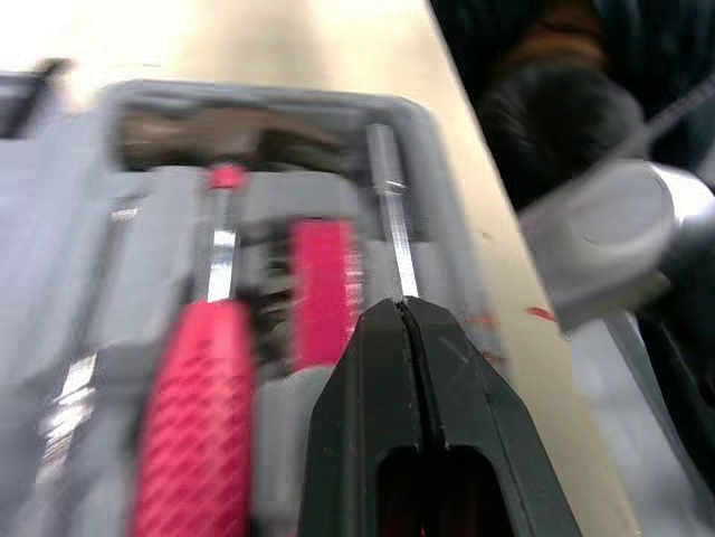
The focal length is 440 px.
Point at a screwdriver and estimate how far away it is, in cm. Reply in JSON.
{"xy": [194, 467], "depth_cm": 8.5}
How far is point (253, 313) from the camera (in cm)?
11.4
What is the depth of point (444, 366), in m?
0.067
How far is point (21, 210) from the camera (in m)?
0.113
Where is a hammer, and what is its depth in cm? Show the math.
Location: (249, 137)
Edge pixels: (120, 136), (339, 139)
Size in pixels = sqrt((339 - 120)^2 + (139 - 136)^2) = 219 px
True size: about 6.9 cm
Distance = focal length * true size / size in pixels = 440 * 6.9 / 219 = 13.9 cm
